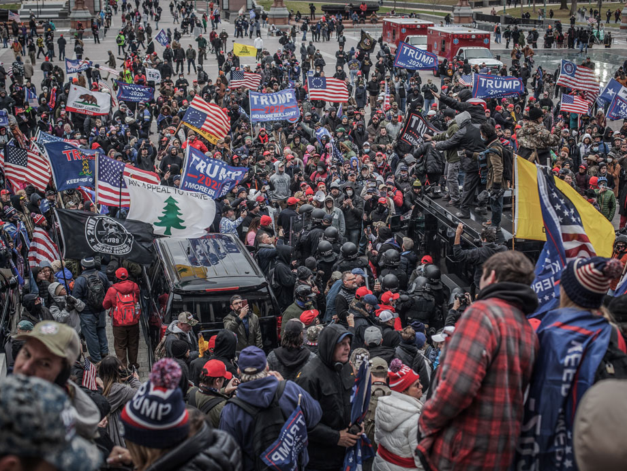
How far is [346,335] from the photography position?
5524mm

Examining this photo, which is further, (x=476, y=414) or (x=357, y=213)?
(x=357, y=213)

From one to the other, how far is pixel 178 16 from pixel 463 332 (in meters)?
67.6

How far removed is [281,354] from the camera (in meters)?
6.45

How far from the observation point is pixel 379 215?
1411 centimetres

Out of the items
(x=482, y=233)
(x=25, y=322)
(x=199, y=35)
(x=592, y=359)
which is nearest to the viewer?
(x=592, y=359)

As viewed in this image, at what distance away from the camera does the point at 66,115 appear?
23322mm

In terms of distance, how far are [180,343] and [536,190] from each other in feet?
13.3

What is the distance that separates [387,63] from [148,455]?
34.9 metres

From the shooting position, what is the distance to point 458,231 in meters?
10.8

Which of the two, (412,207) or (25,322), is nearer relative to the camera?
(25,322)

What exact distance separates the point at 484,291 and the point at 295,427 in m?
1.86

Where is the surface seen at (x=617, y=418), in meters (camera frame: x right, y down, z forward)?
(1.00, 0.60, 2.46)

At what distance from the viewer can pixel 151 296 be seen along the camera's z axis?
428 inches

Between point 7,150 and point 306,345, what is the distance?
9394mm

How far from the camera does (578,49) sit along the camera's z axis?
50667 millimetres

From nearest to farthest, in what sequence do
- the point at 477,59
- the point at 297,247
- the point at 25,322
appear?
1. the point at 25,322
2. the point at 297,247
3. the point at 477,59

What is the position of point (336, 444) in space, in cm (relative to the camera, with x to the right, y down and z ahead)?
(17, 151, 545)

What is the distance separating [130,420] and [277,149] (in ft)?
51.8

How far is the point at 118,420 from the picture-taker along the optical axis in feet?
19.4

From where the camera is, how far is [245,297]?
938 cm

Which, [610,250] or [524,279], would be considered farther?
[610,250]

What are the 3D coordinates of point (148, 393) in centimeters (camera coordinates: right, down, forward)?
(-77, 73, 351)
